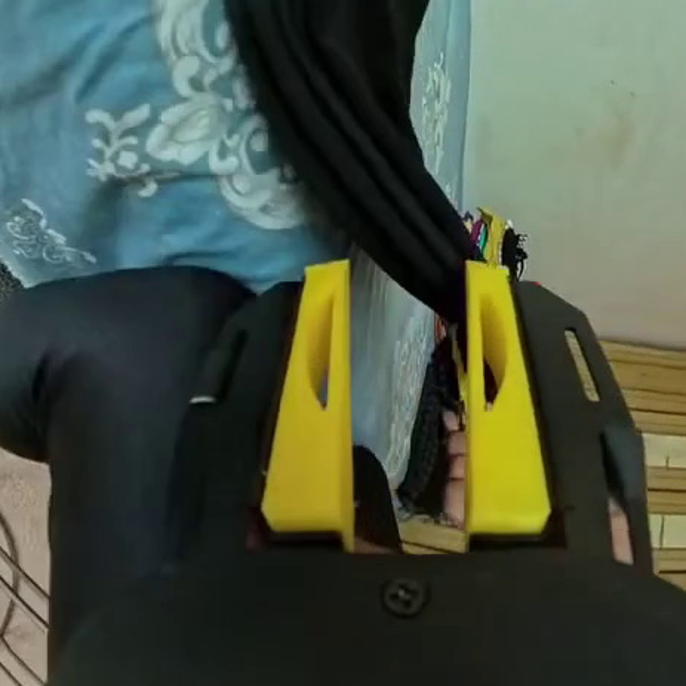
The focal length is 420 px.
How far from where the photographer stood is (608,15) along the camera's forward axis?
119.6cm

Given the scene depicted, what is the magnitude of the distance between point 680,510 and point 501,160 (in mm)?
2908

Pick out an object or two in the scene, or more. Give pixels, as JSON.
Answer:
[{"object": "black pants", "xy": [332, 2]}]

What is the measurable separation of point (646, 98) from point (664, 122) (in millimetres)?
170

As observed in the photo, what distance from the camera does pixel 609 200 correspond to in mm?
2003

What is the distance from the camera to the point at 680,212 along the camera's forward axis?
1.853 m

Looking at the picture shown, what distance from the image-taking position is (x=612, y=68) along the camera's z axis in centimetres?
138.8

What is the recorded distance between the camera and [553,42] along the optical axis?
4.637ft

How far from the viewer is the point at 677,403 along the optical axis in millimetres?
2731

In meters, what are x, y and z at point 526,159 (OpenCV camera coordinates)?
(1.000, -1.002, 2.004)

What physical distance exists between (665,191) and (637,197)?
0.570 ft

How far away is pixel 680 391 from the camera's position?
9.047 ft

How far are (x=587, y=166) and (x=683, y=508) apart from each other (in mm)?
2658

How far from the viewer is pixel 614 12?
1.171 meters

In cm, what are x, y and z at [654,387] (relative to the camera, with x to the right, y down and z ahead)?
(252.6, 44.4, 284.1)

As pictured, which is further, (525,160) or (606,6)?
(525,160)
